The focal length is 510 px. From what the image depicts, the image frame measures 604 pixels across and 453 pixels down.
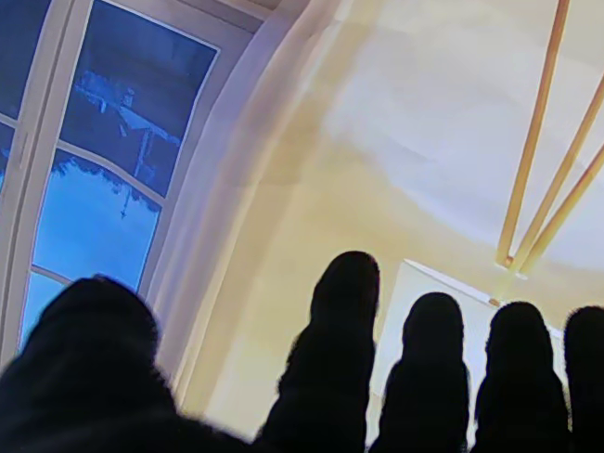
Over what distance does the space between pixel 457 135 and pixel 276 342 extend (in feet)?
1.176

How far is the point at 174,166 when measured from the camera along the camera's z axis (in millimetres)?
742

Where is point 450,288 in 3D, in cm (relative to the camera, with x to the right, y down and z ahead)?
(18.0, 7.4, 58.9)

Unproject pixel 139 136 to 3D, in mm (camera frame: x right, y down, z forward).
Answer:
(-221, -124, 772)

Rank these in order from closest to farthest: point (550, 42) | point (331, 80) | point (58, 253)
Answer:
point (550, 42) < point (331, 80) < point (58, 253)

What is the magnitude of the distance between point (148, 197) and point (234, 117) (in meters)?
0.184

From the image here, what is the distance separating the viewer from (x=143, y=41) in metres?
0.762

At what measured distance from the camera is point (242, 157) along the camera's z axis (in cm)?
68.3

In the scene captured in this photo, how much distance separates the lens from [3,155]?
2.927 feet

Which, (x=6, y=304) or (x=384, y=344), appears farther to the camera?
(x=6, y=304)

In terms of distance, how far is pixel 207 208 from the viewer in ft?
2.327

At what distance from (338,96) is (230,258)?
25.4cm

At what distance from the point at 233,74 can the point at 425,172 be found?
27.6cm

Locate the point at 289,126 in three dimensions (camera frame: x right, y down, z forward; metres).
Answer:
(-0.012, -0.126, 0.666)

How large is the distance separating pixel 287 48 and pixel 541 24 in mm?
315

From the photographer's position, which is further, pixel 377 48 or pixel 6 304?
pixel 6 304

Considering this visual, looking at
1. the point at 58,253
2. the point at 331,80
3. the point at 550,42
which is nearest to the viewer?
the point at 550,42

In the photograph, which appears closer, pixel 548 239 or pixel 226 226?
pixel 548 239

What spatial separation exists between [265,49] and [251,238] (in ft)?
0.784

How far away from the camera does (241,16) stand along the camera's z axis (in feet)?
2.313

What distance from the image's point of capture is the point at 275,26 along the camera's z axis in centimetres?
68.1

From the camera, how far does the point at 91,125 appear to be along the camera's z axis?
0.814 metres

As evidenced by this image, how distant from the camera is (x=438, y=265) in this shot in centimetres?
59.6
